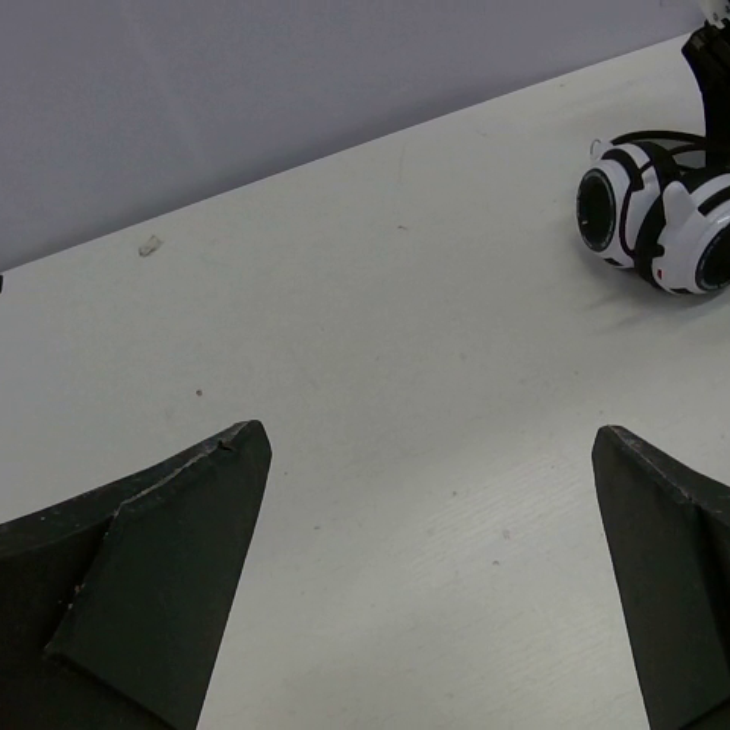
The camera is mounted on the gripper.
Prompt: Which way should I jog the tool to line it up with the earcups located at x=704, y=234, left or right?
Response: right

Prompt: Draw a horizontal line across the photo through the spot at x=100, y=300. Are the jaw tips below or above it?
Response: below

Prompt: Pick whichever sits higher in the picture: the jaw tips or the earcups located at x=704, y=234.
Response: the earcups located at x=704, y=234

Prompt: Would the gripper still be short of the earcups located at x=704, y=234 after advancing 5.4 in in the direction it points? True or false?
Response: true

